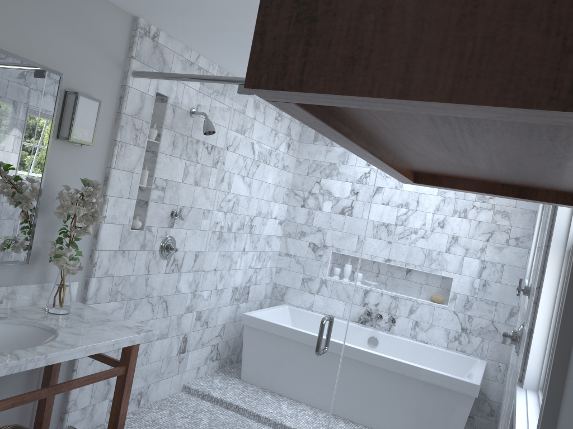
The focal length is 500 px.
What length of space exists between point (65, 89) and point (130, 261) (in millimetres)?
3142

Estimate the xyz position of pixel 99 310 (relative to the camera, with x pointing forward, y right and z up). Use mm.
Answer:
(2716, -1021, -528)

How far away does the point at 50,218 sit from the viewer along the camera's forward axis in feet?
8.56

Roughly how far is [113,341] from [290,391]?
3.17 meters

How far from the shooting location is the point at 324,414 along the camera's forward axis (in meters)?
4.86

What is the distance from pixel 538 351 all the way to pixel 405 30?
176 cm

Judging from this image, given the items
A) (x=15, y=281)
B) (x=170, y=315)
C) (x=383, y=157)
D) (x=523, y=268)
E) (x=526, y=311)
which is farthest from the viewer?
(x=523, y=268)

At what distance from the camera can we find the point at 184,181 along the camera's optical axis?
6.05 meters

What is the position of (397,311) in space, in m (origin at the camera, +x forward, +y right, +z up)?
(5.93, 1.32, -1.17)

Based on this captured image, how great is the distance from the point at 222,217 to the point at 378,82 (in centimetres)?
577

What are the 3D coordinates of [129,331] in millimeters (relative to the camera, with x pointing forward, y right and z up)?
(2445, -773, -578)

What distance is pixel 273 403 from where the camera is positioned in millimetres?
4896

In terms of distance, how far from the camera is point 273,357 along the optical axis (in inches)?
207

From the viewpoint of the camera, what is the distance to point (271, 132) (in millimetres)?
7077

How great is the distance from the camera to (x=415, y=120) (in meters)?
0.52

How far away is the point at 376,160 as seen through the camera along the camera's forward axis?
2.41ft

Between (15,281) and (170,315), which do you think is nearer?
(15,281)

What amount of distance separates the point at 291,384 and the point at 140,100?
13.2ft

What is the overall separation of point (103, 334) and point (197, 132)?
4.43 meters

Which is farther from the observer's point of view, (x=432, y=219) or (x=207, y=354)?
(x=432, y=219)

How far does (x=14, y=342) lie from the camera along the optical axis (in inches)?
89.2

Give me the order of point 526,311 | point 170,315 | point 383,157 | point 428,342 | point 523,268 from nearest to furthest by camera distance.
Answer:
point 383,157, point 526,311, point 170,315, point 428,342, point 523,268

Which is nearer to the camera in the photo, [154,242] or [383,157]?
[383,157]
